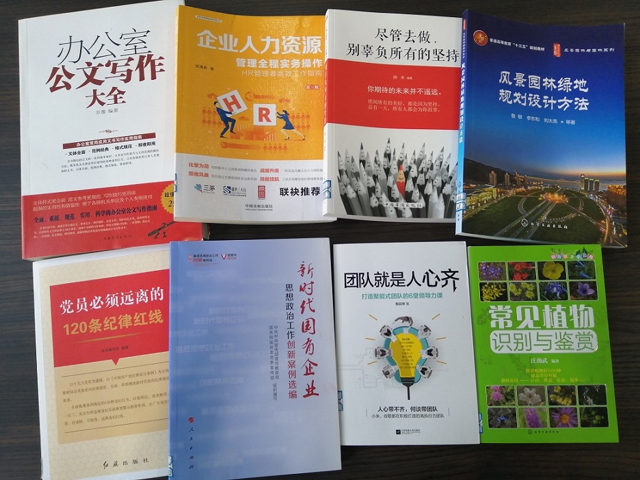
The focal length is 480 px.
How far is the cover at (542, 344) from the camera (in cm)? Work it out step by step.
Edges: (542, 245), (542, 443)
True size ≈ 21.7 cm
Size in the image = 443 - 245 = 198 px
Depth = focal length · true size / size in the image = 480 · 21.7 / 198 = 52.6 cm
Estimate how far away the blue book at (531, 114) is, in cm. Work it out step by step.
Edges: (540, 25), (540, 243)
True size ≈ 25.0 cm
Size in the image = 243 - 25 = 218 px
Depth = focal length · true size / size in the image = 480 · 25.0 / 218 = 55.0 cm
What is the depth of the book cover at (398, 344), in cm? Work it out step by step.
Edges: (406, 242), (406, 444)
True size ≈ 21.9 cm
Size in the image = 444 - 242 = 202 px
Depth = focal length · true size / size in the image = 480 · 21.9 / 202 = 52.0 cm
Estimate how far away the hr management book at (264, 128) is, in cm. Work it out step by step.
Edges: (253, 16), (254, 224)
True size ≈ 23.8 cm
Size in the image = √((254 - 253)² + (224 - 16)²) = 208 px
Depth = focal length · true size / size in the image = 480 · 23.8 / 208 = 54.9 cm
